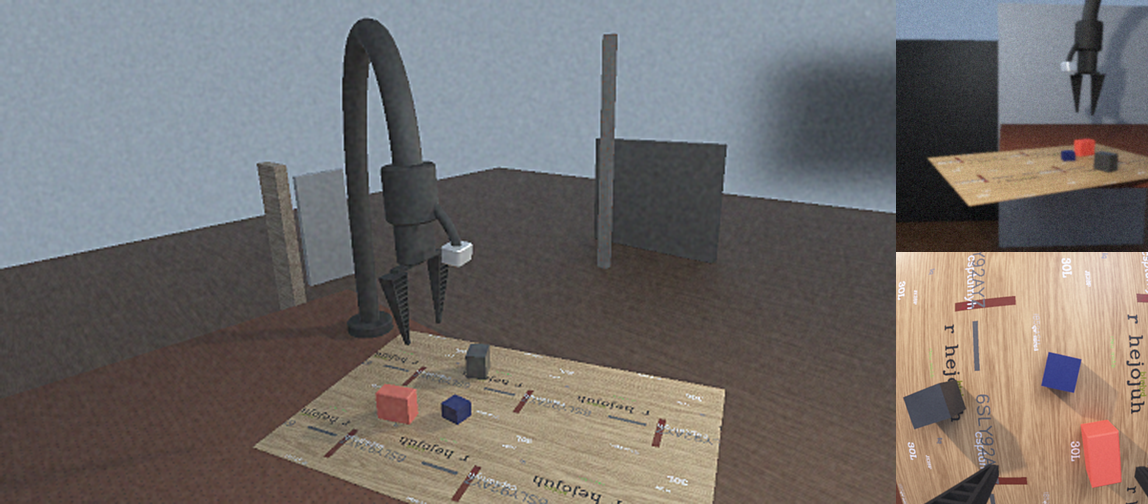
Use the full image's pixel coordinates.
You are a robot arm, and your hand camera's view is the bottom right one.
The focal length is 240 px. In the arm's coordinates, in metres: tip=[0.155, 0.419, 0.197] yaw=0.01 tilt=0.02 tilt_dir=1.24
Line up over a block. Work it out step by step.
Block: pixel (1102, 453)
Spot straight below the gripper: (1059, 418)
Error right in the picture ≈ 0.036 m
Error up in the picture ≈ -0.021 m
Picture right, in the arm's axes = (cos(yaw), sin(yaw)) = (cos(0.01), sin(0.01)) = (1.000, 0.010)
Picture up, in the arm's axes = (-sin(yaw), cos(yaw)) = (-0.010, 1.000)
Move = error right · picture right + error up · picture up = 0.036 · (1.000, 0.010) + (-0.021) · (-0.010, 1.000) = (0.036, -0.021) m
New position = tip + move = (0.155, 0.419) + (0.036, -0.021) = (0.191, 0.398) m
Distance to move = √(0.036² + (-0.021)²) = 0.042 m
Lined up before the move (within 0.02 m)? 0.042 ≥ 0.02, so no
